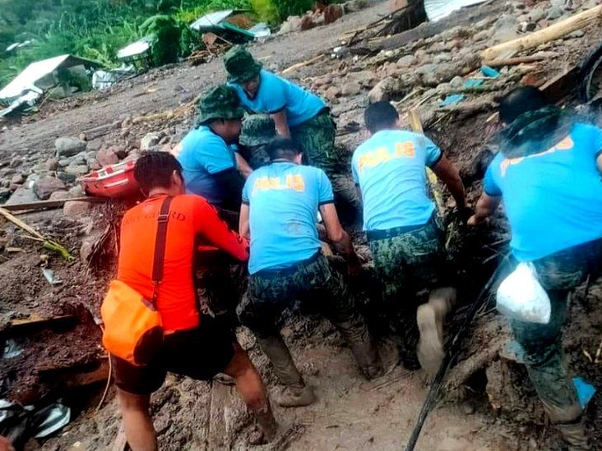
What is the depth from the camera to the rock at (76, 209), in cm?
588.7
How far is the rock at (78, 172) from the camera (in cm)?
748.2
